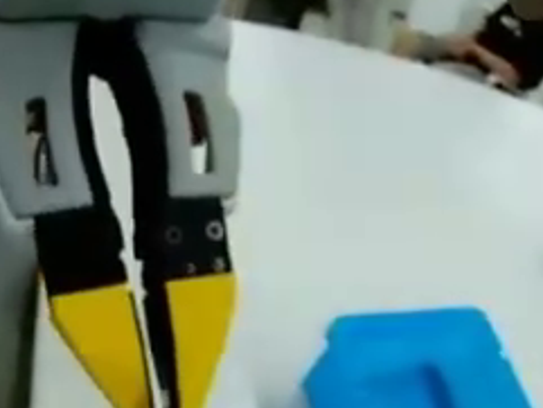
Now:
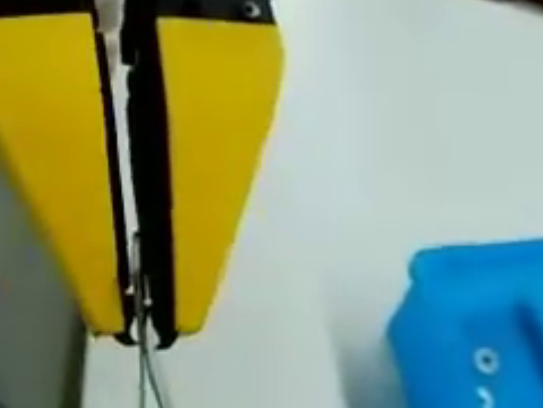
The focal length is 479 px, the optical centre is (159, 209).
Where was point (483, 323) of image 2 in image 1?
[392, 381]
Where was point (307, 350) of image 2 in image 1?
[230, 400]
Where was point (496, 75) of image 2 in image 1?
[425, 144]
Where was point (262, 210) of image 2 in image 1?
hidden
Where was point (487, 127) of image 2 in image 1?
[410, 196]
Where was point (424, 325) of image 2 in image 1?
[337, 384]
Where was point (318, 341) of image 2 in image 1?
[241, 392]
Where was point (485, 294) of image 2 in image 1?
[395, 355]
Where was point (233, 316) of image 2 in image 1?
hidden
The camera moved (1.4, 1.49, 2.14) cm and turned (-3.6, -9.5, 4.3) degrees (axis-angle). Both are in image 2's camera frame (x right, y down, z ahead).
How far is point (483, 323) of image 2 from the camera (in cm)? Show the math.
In image 1: (392, 381)
Lens distortion: too large to triangulate
Depth ≈ 21.2 cm
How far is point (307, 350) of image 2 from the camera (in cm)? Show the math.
In image 1: (230, 400)
Lens distortion: too large to triangulate
Depth ≈ 21.4 cm
